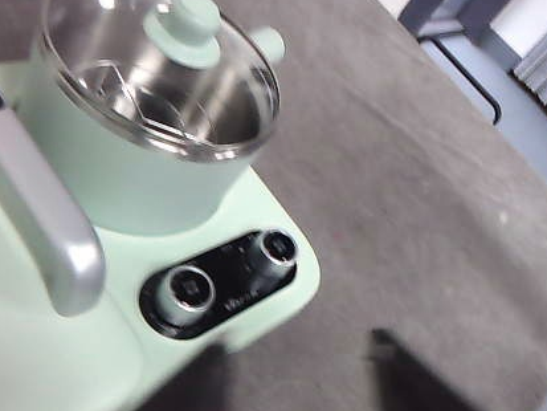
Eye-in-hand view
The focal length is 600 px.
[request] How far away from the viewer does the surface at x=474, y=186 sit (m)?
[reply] Estimated at 0.78 m.
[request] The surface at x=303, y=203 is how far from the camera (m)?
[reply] The camera is 0.59 m from the surface at x=303, y=203.
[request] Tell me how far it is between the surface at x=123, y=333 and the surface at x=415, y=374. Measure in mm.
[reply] About 246 mm.
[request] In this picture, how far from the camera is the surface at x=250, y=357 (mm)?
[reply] Estimated at 455 mm.
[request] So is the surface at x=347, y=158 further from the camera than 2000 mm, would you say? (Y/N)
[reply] N
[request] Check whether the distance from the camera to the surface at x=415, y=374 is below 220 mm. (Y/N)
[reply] Y
